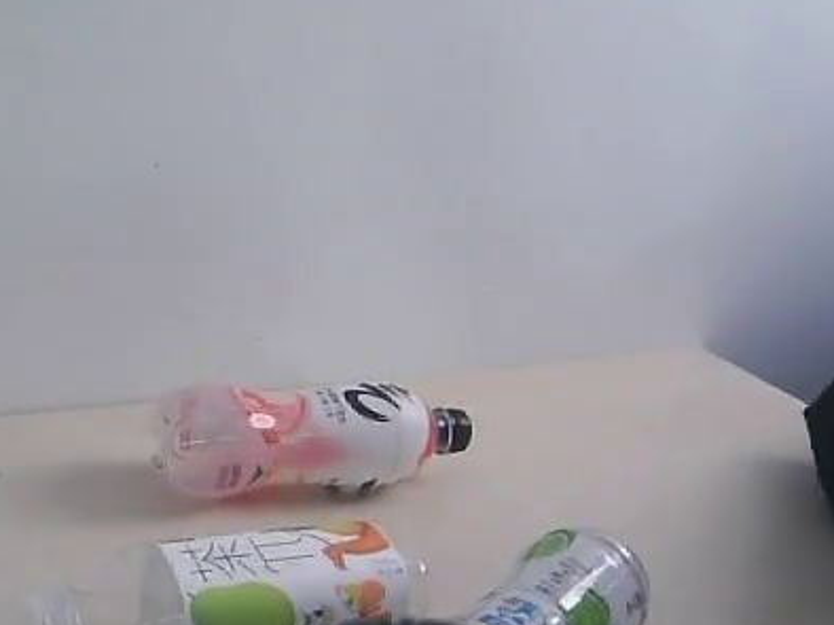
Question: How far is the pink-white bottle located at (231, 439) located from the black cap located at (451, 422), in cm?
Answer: Roughly 15.6 cm.

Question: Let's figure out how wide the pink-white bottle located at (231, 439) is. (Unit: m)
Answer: Roughly 0.058 m.

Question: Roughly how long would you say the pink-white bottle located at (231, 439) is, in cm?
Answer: Roughly 20.6 cm.

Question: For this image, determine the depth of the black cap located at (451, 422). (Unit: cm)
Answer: Roughly 68.4 cm.

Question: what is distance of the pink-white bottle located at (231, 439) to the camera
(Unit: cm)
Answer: Roughly 60.1 cm.

